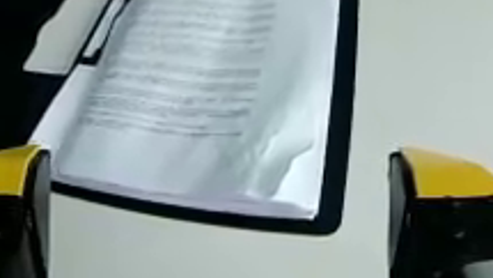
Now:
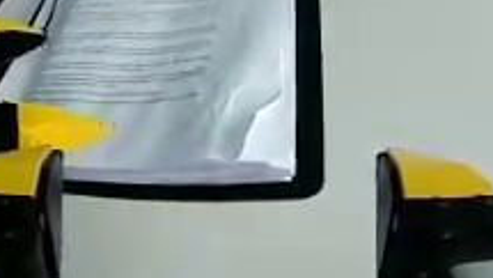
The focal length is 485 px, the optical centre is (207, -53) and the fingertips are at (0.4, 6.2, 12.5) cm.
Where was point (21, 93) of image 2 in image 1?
[76, 111]
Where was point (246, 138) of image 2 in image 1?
[281, 182]
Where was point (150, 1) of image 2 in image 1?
[202, 37]
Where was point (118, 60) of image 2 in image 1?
[169, 92]
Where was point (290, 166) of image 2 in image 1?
[314, 207]
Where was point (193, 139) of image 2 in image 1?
[234, 175]
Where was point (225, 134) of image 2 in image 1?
[263, 175]
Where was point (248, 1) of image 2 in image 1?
[294, 50]
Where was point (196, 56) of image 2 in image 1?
[242, 97]
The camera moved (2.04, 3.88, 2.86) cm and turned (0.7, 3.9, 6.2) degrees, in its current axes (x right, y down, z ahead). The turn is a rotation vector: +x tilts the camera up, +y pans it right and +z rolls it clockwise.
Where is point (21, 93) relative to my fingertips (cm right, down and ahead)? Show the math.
Match in image 1: (76, 111)
Lens distortion: significant, but it mostly cancels in the depth
Without the rotation = (76, 111) rotated by (-0.7, -3.9, -6.2) degrees = (59, 136)
Disparity in y = 136 - 93 = 43 px
Pixels from centre = 136 - (-53) = 189 px
Depth = (focal length * move down - pixels from centre * move ahead) / disparity = (485 * 3.88 - 189 * 2.86) / 43 = (1881.8 - 540.54) / 43 = 1341.26 / 43 = 31.2 cm
Right of the camera ≈ -13.0 cm
Down from the camera ≈ 10.2 cm
Offset = (right, down, depth) - fingertips = (-13.0, 10.2, 31.2) - (0.4, 6.2, 12.5) = (-13.4, 4.0, 18.7) cm
Between the fingers? no
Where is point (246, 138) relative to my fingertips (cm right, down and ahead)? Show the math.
Match in image 1: (281, 182)
Lens distortion: too large to triangulate
Depth ≈ 23.7 cm
Right of the camera ≈ 2.0 cm
Down from the camera ≈ 9.9 cm
Offset = (right, down, depth) - fingertips = (2.0, 9.9, 23.7) - (0.4, 6.2, 12.5) = (1.6, 3.7, 11.2) cm
Between the fingers? no
